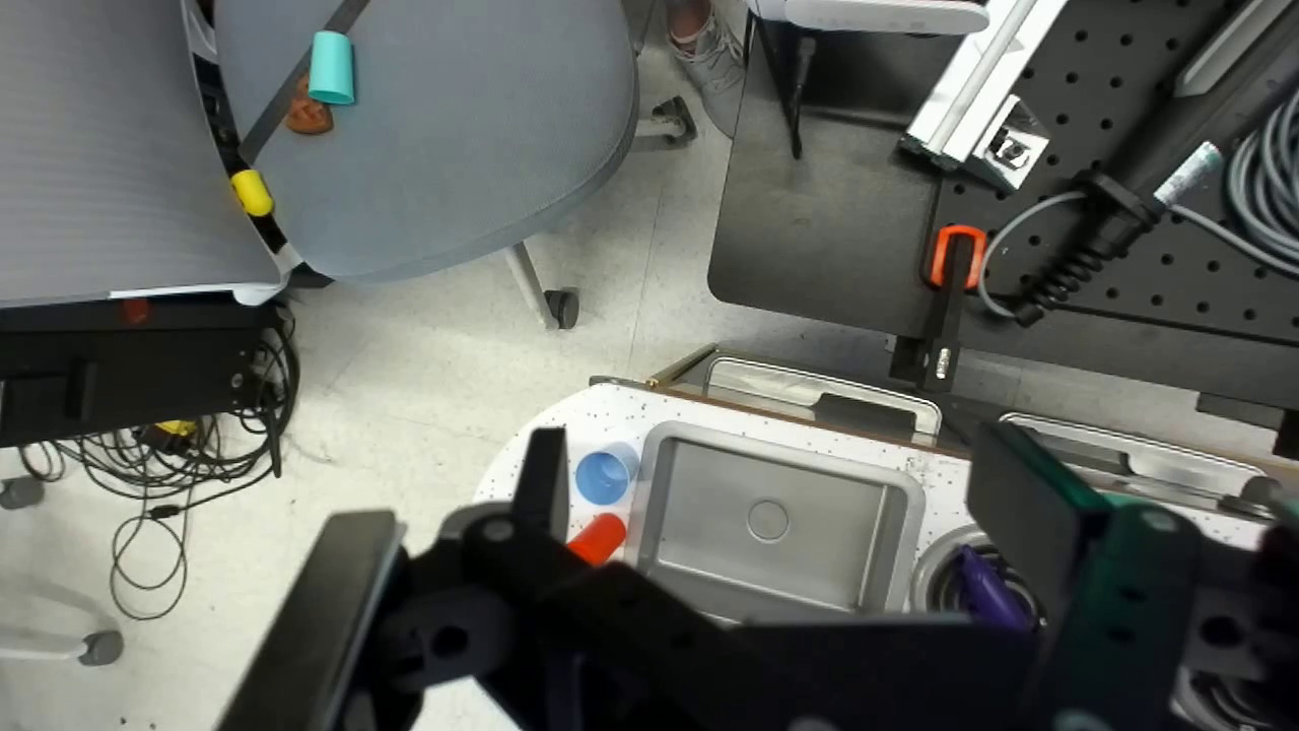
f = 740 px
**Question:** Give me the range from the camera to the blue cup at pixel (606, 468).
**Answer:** ~25.6 inches

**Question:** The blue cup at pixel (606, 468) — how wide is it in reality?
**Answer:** ~1.8 inches

